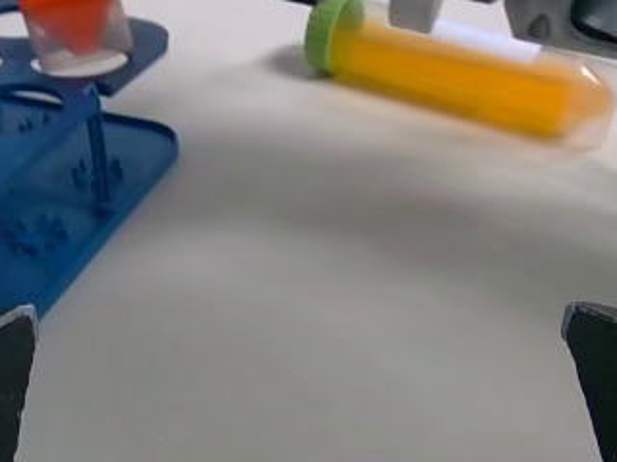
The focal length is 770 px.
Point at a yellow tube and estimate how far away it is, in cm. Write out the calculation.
Pixel: (463, 60)
Endpoints: (307, 23), (610, 117)
Apparent size = √((610 − 307)² + (117 − 23)²) = 317 px
Real size ≈ 11.5 cm
Depth = focal length × real size / apparent size = 770 × 11.5 / 317 = 27.9 cm
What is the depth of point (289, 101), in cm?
28.4
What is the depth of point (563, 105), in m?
0.260
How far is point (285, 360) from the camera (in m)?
0.182
